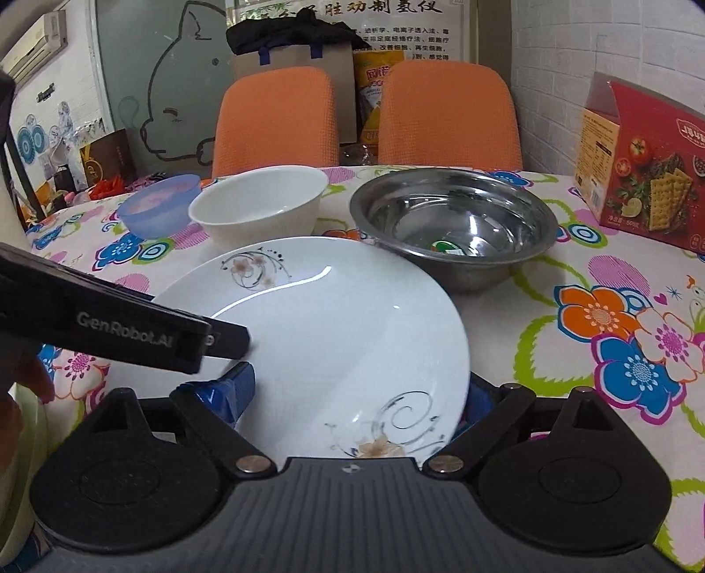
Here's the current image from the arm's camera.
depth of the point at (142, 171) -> ~138.7 cm
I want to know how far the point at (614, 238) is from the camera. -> ~24.3 cm
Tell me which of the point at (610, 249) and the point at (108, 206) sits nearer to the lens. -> The point at (610, 249)
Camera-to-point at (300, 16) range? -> ~84.3 cm
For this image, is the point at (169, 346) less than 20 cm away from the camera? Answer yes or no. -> Yes
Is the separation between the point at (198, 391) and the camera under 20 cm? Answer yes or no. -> Yes
